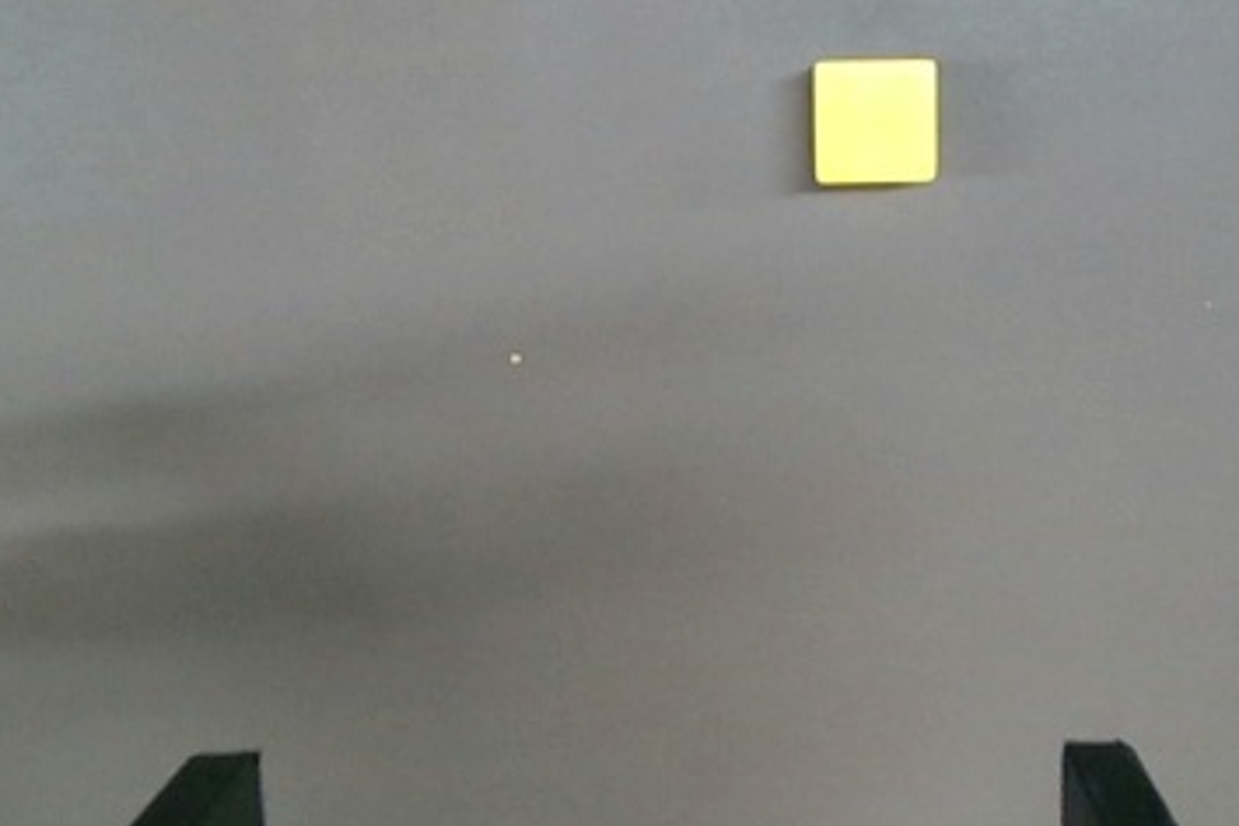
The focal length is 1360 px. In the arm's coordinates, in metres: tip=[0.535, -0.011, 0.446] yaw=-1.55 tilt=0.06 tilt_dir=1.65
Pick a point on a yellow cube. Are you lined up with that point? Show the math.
Yellow cube: pixel (873, 99)
Going straight down, the gripper lands at: (776, 292)
Offset right in the image ≈ 0.042 m
Offset up in the image ≈ 0.085 m
Image right, in the arm's axes = (cos(yaw), sin(yaw)) = (cos(-1.55), sin(-1.55)) = (0.021, -1.000)
Image up, in the arm's axes = (-sin(yaw), cos(yaw)) = (1.000, 0.021)
Move = offset right × image right + offset up × image up = 0.042 × (0.021, -1.000) + 0.085 × (1.000, 0.021) = (0.086, -0.040) m
Target = tip + move = (0.535, -0.011) + (0.086, -0.040) = (0.621, -0.051) m
Length of the move = √(0.086² + (-0.040)²) = 0.095 m
Lined up (within 0.02 m)? 0.095 ≥ 0.02, so no
